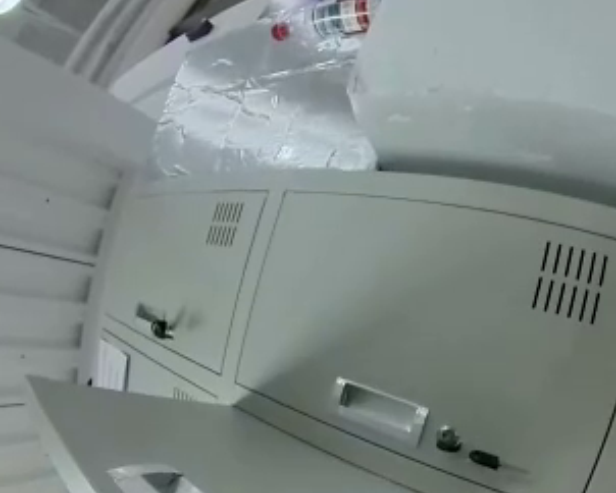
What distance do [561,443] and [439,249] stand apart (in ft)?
0.709

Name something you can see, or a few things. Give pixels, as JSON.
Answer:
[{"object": "door", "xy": [131, 445]}]

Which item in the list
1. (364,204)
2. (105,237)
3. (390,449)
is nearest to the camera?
(390,449)

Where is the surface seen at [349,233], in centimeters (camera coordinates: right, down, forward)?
(4.6, -1.6, 35.4)

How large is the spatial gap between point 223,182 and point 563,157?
459mm

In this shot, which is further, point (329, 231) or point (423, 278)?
point (329, 231)

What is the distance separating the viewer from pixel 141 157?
4.984 ft

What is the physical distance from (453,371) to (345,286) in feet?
0.481

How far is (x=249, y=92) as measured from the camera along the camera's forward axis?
65.2cm

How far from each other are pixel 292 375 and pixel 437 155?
30.7 cm

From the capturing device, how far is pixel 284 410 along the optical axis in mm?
326

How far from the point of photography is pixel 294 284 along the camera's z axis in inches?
14.70

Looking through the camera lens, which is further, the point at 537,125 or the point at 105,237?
the point at 105,237

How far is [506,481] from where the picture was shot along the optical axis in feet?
0.575

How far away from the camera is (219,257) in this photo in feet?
1.535

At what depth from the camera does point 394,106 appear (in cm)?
32.8

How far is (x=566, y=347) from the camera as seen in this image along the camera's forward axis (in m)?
0.194

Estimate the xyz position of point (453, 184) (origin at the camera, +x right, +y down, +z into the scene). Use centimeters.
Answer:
(14.5, -7.1, 30.6)
